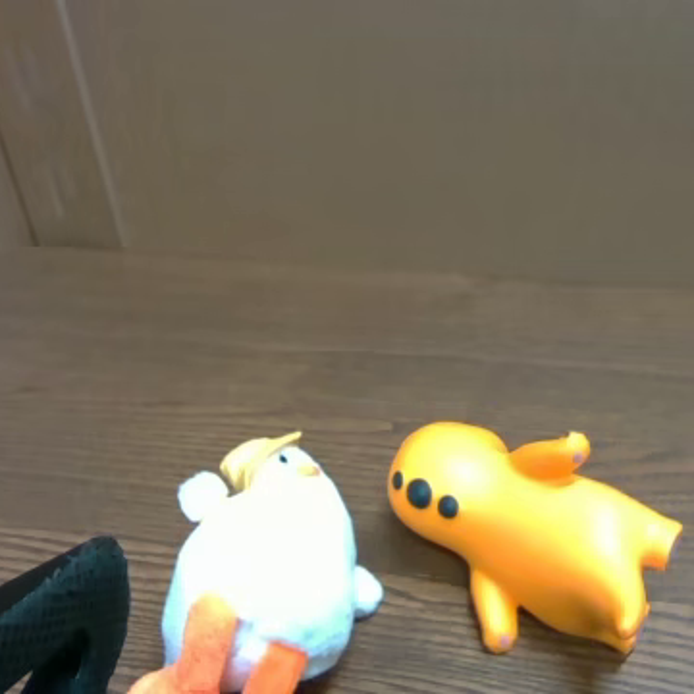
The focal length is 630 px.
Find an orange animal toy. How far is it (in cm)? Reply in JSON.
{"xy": [542, 531], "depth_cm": 26.3}
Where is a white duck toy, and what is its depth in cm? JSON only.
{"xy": [272, 567], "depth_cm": 23.1}
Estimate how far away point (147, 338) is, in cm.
50.8
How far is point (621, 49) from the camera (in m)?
0.506
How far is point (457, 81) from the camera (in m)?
0.538
